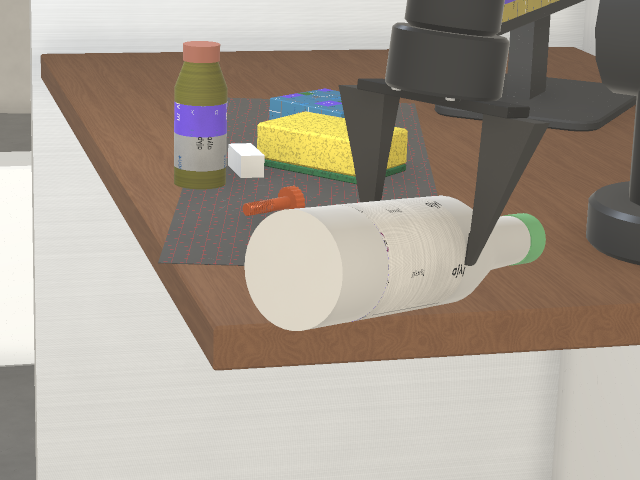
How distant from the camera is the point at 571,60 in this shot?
2077 millimetres

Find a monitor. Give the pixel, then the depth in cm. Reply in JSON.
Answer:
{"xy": [539, 90], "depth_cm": 180.7}

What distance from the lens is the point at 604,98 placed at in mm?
1798

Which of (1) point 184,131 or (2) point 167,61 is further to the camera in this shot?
(2) point 167,61

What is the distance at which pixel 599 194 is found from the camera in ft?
4.25

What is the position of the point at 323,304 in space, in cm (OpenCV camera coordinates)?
(0.2, 3.1, 84.9)

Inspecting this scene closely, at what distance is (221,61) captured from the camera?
2.00m

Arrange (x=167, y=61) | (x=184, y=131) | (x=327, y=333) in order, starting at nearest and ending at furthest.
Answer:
(x=327, y=333) < (x=184, y=131) < (x=167, y=61)

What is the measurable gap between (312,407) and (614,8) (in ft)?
3.54

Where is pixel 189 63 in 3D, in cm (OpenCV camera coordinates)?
(-10.4, -14.1, 139.9)

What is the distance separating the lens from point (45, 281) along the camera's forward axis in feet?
6.83

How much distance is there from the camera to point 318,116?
5.020ft

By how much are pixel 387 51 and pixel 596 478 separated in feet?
1.96

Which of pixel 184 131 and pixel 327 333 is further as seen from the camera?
pixel 184 131

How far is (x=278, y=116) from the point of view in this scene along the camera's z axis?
1643mm

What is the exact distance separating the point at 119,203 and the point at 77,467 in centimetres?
78.3

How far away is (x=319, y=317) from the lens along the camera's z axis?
85.1 cm

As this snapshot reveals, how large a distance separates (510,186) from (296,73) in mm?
1043

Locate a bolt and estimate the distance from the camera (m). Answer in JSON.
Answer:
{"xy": [283, 202], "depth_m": 1.327}
